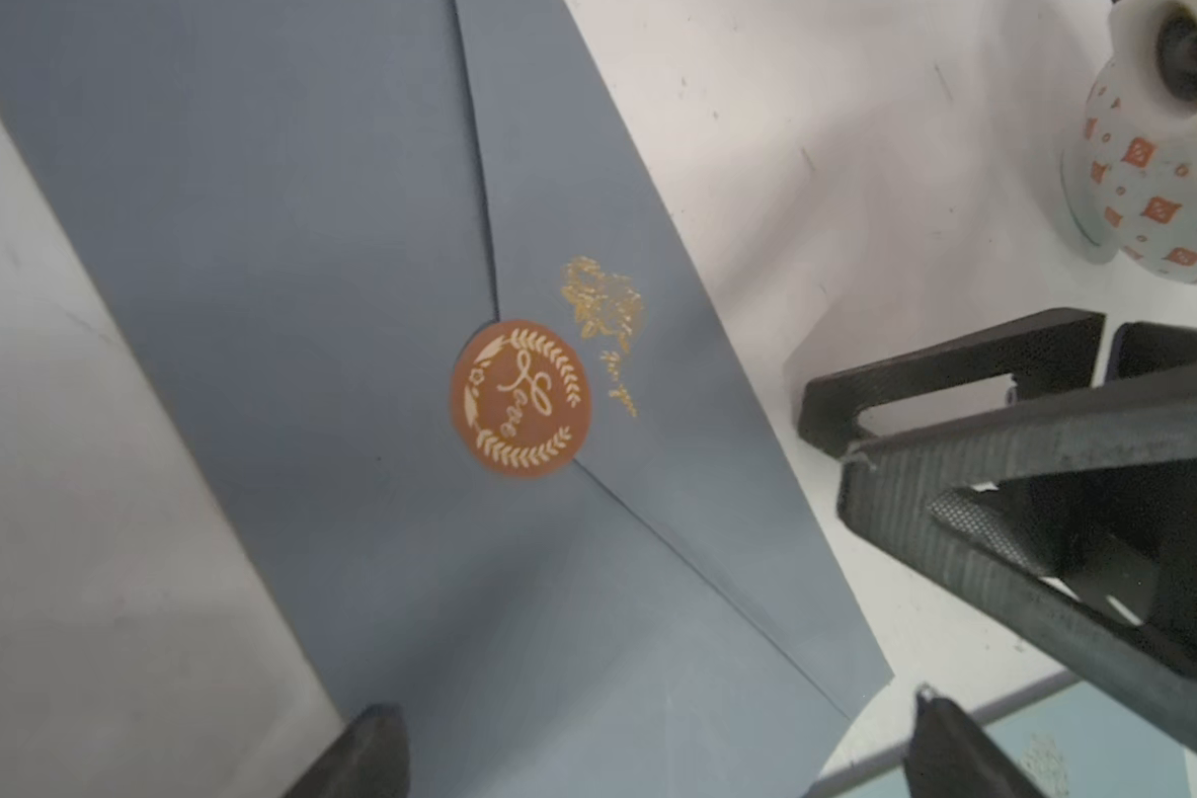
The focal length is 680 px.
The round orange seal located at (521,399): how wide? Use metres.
The round orange seal located at (521,399): about 0.031 metres.

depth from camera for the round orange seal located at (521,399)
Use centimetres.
Its depth is about 14.5 centimetres.

